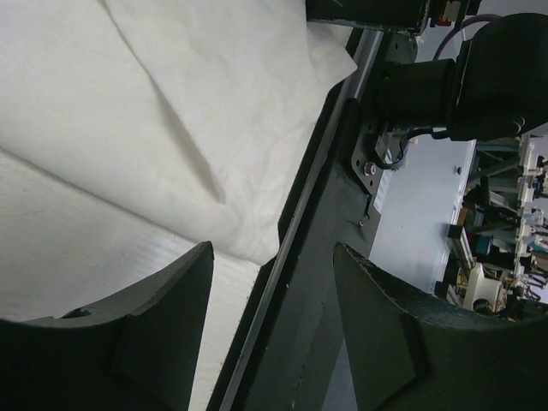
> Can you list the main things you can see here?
A wrinkled white cloth on a white tabletop, two black gripper fingers, a dark metal frame along the table's edge, some black equipment with a cable, and a cluttered area in the background.
> Work out how far the spot @ (x=317, y=257) is from point (x=39, y=82). Use centimetres.
22.5
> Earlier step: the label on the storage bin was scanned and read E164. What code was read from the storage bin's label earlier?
It was E164.
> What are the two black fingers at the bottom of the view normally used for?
They are used for gripping and picking up objects.
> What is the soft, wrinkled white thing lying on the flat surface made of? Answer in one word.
Fabric
